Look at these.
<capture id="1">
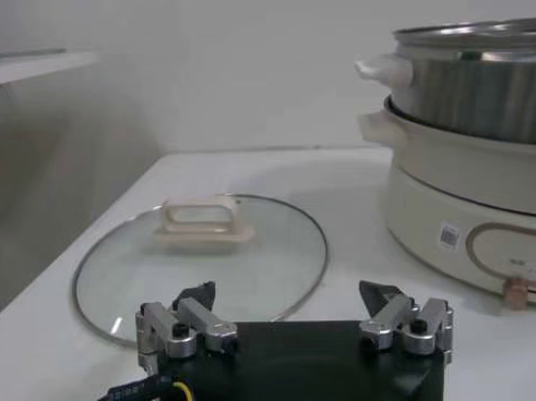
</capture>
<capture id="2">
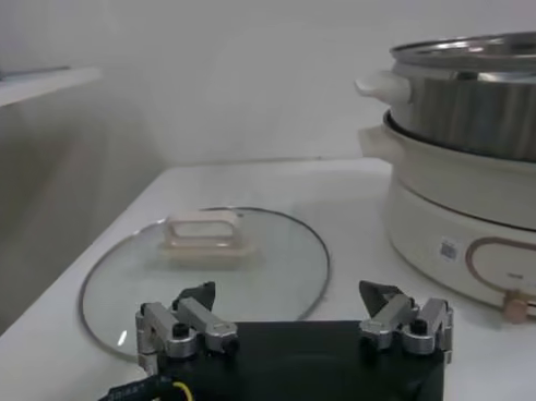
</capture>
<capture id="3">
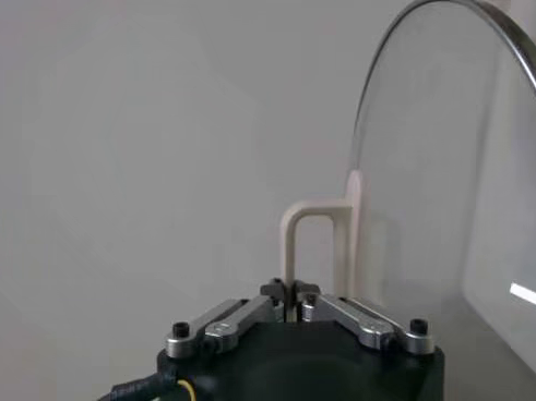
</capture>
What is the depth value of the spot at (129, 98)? roughly 20.8 inches
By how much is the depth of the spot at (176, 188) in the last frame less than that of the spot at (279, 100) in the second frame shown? 5.0 inches
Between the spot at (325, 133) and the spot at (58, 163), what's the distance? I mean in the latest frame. roughly 16.2 inches
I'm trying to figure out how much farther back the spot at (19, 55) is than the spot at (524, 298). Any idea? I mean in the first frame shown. roughly 11.2 inches
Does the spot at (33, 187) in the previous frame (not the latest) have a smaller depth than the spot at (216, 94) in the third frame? nope
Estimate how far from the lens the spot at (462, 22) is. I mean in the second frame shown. roughly 23.8 inches
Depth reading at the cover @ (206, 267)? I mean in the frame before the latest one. roughly 16.7 inches
